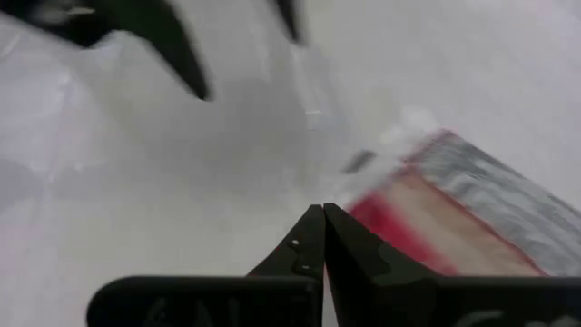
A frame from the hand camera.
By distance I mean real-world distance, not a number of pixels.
straight-line distance the spot at (136, 221) to the spot at (382, 104) - 160mm
far object the spot at (405, 119) vs the spot at (460, 201) - The spot at (405, 119)
camera range gap the spot at (27, 72) over the spot at (382, 104) - 75mm
measured depth of the spot at (136, 221) - 166mm
camera depth of the spot at (299, 182) - 163mm
the spot at (541, 242) distance from viewpoint - 129mm
distance between the spot at (27, 72) and the spot at (460, 201) - 349mm
